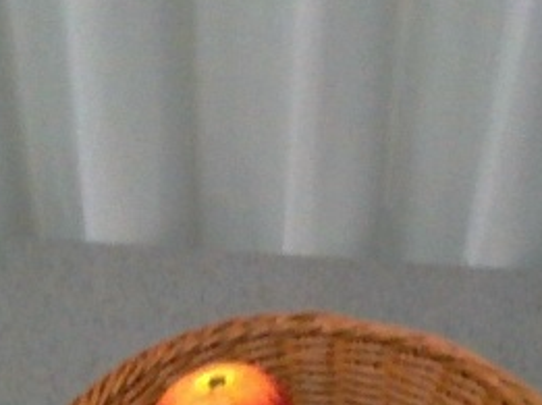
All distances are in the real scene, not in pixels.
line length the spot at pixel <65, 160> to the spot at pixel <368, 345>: 13 inches
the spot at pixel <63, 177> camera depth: 27 inches
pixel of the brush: no brush in this image
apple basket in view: true
